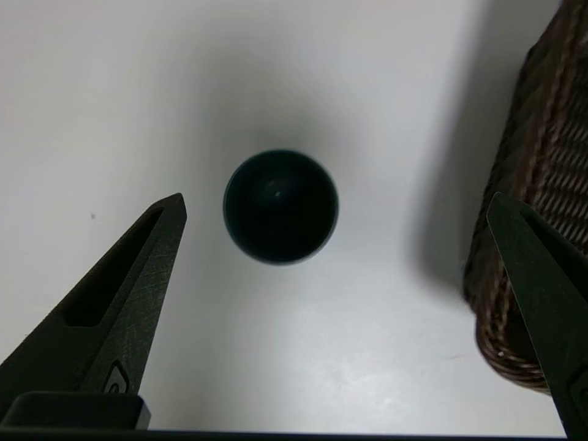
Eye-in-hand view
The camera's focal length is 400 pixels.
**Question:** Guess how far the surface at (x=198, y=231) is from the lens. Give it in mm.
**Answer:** 353 millimetres

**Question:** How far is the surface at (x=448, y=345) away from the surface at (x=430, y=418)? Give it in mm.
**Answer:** 66 millimetres

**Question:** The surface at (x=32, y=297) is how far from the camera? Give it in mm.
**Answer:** 348 millimetres

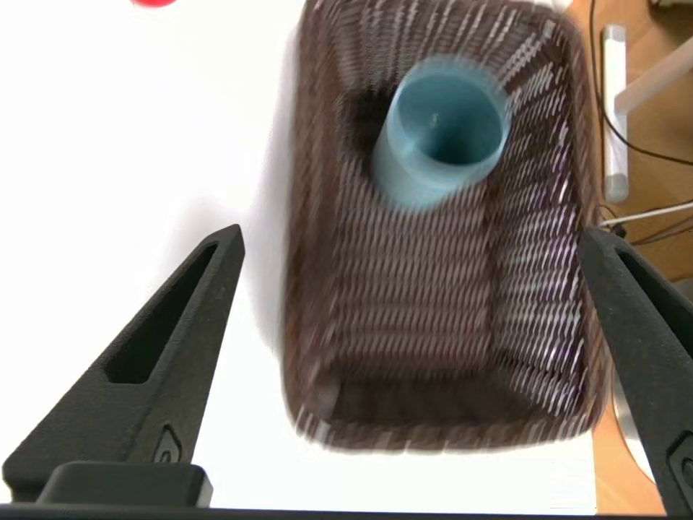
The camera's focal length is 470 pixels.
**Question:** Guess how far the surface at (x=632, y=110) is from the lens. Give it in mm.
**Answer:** 1212 millimetres

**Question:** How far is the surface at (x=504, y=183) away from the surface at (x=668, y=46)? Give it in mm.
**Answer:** 1255 millimetres

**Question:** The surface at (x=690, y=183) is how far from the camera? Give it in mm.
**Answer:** 1195 millimetres

